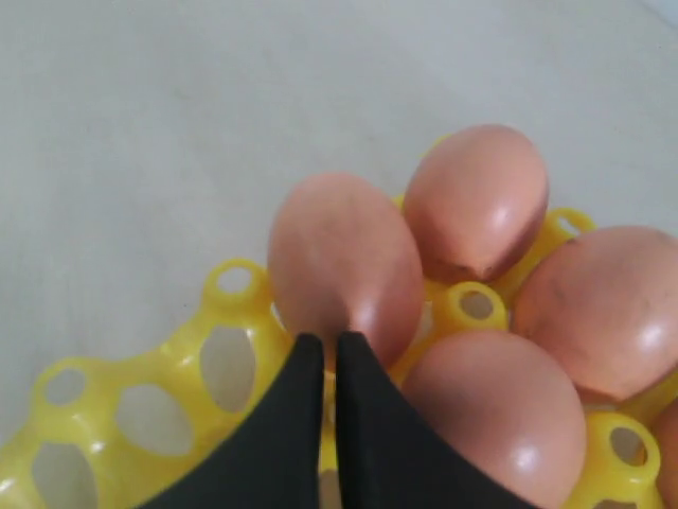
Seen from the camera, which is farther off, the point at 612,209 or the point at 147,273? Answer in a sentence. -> The point at 612,209 is the farther one.
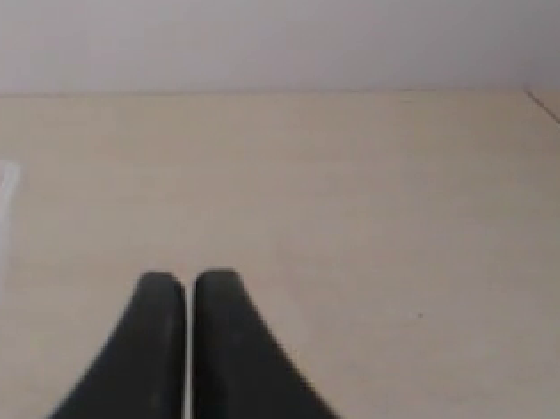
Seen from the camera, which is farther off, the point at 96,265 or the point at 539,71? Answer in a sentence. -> The point at 539,71 is the farther one.
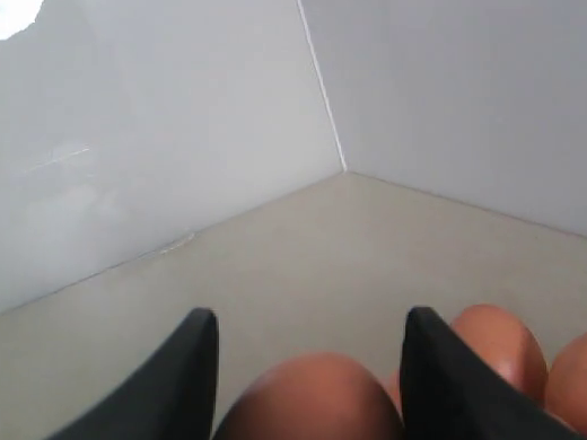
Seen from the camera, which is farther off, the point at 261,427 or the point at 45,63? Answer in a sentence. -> The point at 45,63 is the farther one.
